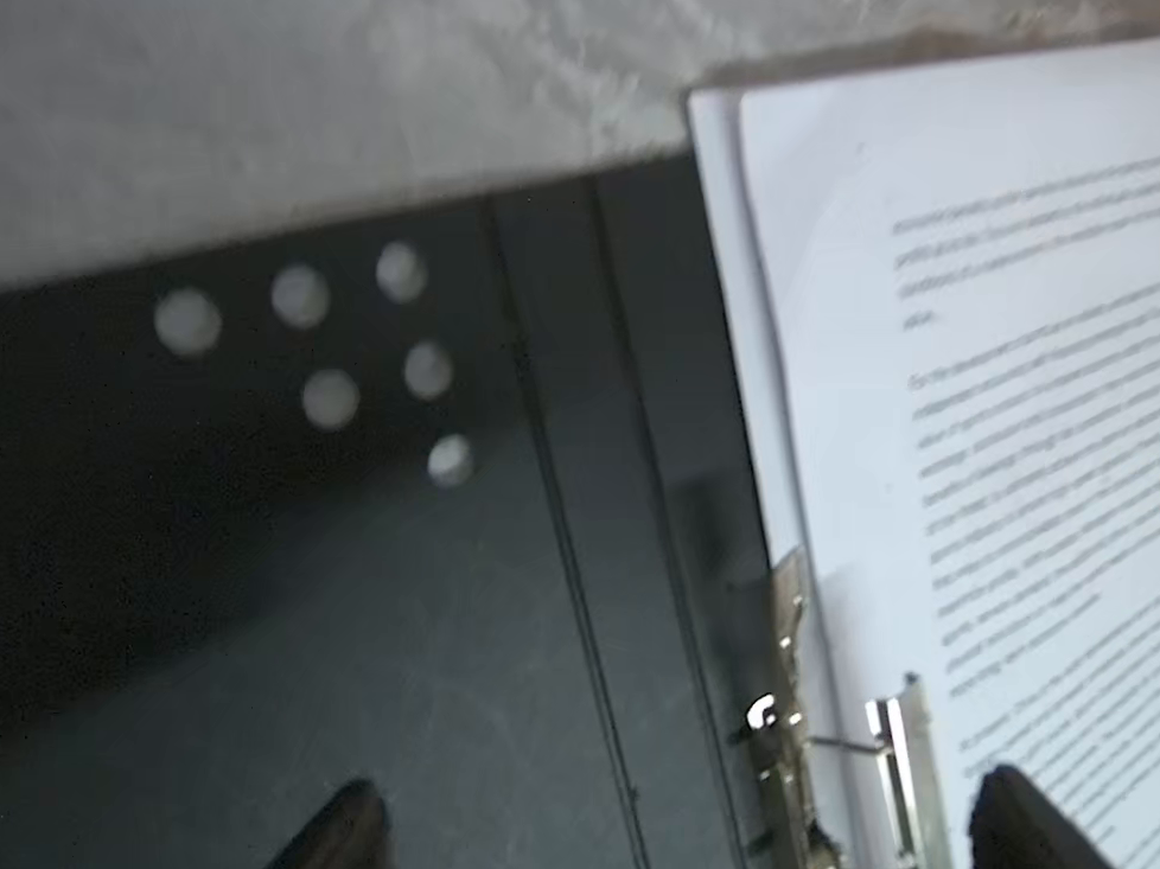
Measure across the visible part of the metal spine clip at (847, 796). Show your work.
Actual span: about 3.6 cm
Opposite edges: (764, 813), (937, 779)
Apparent span = sqrt((937 - 764)^2 + (813 - 779)^2) = 176 px
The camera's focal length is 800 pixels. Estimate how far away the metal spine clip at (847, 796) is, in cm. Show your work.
Distance from the camera = focal length * actual span / apparent span = 800 * 3.6 / 176 = 16.4 cm
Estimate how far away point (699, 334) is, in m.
0.154
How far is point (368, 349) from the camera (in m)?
0.125
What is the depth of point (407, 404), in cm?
12.8
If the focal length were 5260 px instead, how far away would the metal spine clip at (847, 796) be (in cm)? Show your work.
Distance from the camera = focal length * actual span / apparent span = 5260 * 3.6 / 176 = 107.6 cm
